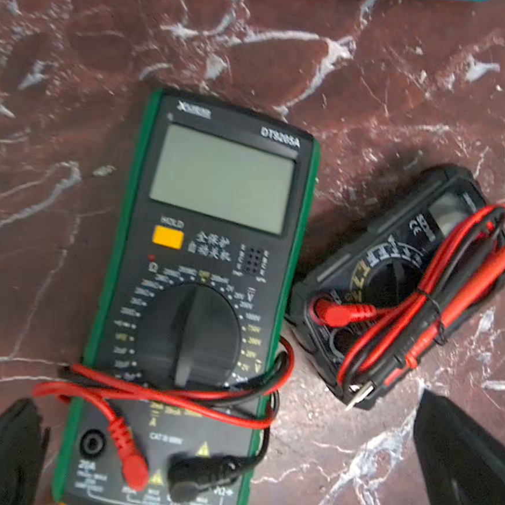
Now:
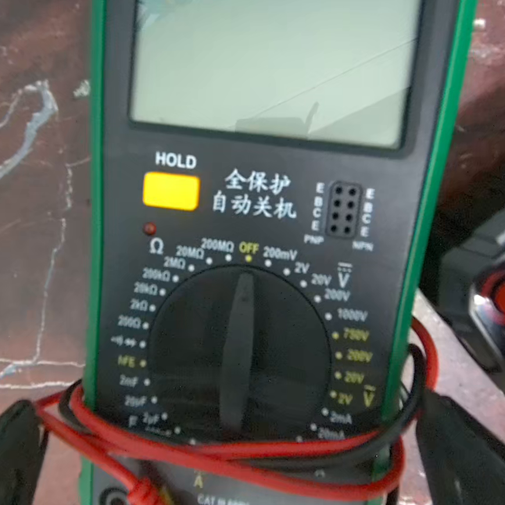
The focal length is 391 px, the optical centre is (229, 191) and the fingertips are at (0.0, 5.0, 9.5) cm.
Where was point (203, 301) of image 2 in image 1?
[175, 302]
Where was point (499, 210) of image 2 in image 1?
[318, 265]
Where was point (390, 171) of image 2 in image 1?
[276, 244]
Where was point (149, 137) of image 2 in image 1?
[159, 207]
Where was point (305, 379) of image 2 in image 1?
[225, 354]
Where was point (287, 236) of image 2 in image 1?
[224, 270]
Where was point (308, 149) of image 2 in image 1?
[239, 228]
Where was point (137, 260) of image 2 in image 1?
[140, 274]
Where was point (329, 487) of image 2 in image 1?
[236, 418]
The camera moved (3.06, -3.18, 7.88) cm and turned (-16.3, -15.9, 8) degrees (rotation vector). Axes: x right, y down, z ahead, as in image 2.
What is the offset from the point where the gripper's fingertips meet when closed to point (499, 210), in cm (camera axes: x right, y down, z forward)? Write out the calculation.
Match in image 1: (318, 265)
Lens distortion: small, but non-square pixels can throw off triangulation
Estimated depth ≈ 9.0 cm
Right of the camera = (x - centre x) × depth / focal length = (499 - 229) × 9.0 / 391 = 6.2 cm
Down from the camera = (y - centre y) × depth / focal length = (210 - 191) × 9.0 / 391 = 0.4 cm
Offset = (right, down, depth) - fingertips = (6.2, 0.4, 9.0) - (0.0, 5.0, 9.5) = (6.2, -4.6, -0.5) cm
Would closing now pinch that exact spot? no
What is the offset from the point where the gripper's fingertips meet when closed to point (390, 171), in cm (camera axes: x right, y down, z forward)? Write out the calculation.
Match in image 1: (276, 244)
Lens distortion: small, but non-square pixels can throw off triangulation
Estimated depth ≈ 8.6 cm
Right of the camera = (x - centre x) × depth / focal length = (390 - 229) × 8.6 / 391 = 3.5 cm
Down from the camera = (y - centre y) × depth / focal length = (171 - 191) × 8.6 / 391 = -0.4 cm
Offset = (right, down, depth) - fingertips = (3.5, -0.4, 8.6) - (0.0, 5.0, 9.5) = (3.5, -5.4, -0.9) cm
Would closing now pinch that exact spot? no
